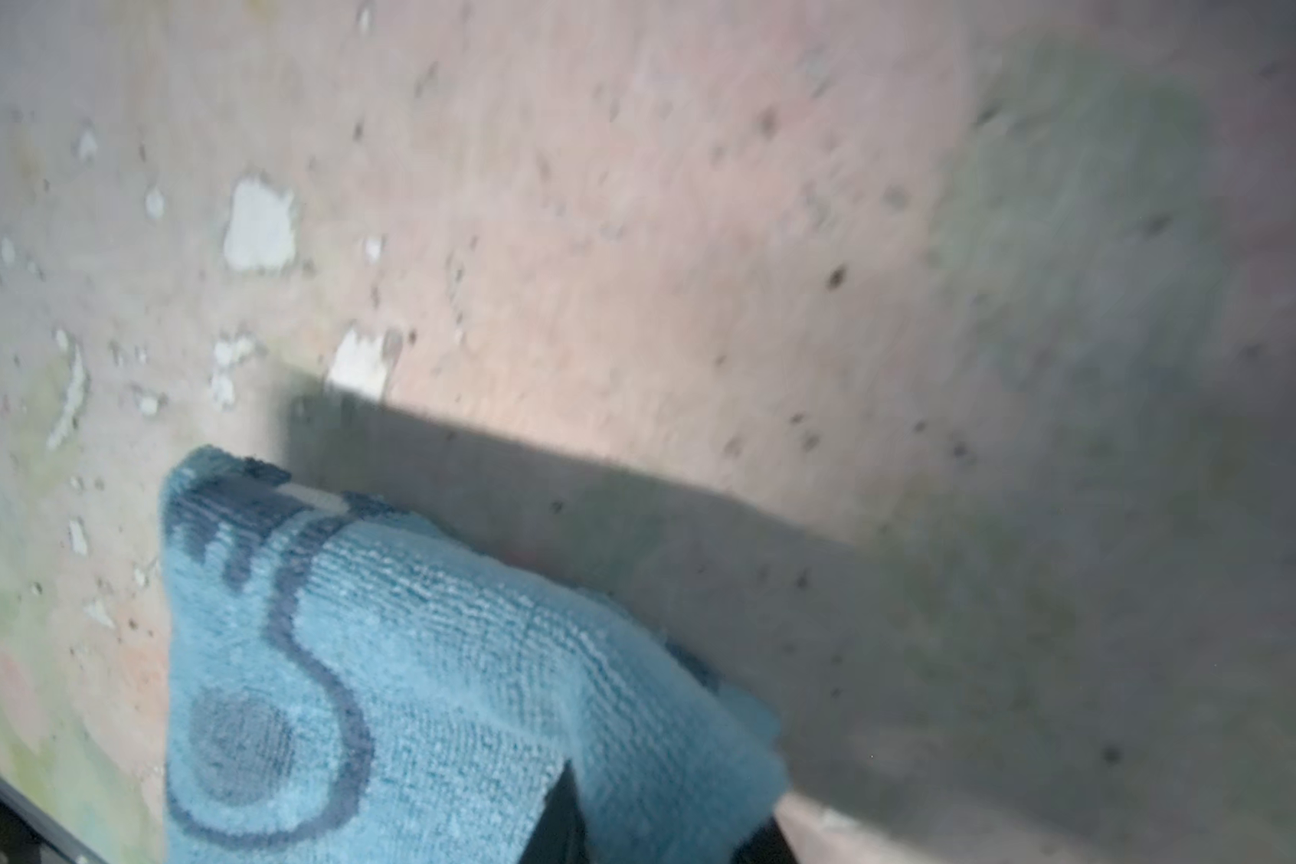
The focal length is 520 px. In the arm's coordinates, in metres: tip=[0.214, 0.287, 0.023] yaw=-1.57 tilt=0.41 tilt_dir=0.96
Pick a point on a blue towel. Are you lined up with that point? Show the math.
Blue towel: pixel (386, 815)
Where the gripper would land: (661, 732)
Gap right in the picture ≈ -0.052 m
Gap up in the picture ≈ -0.016 m
Picture right, in the arm's axes = (cos(yaw), sin(yaw)) = (cos(-1.57), sin(-1.57)) = (0.001, -1.000)
Picture up, in the arm's axes = (-sin(yaw), cos(yaw)) = (1.000, 0.001)
Move = gap right * picture right + gap up * picture up = -0.052 * (0.001, -1.000) + (-0.016) * (1.000, 0.001) = (-0.016, 0.052) m
Goal = tip + move = (0.214, 0.287) + (-0.016, 0.052) = (0.198, 0.339) m
Distance to move = sqrt((-0.016)^2 + 0.052^2) = 0.054 m
Lined up (within 0.02 m)? 0.054 >= 0.02, so no
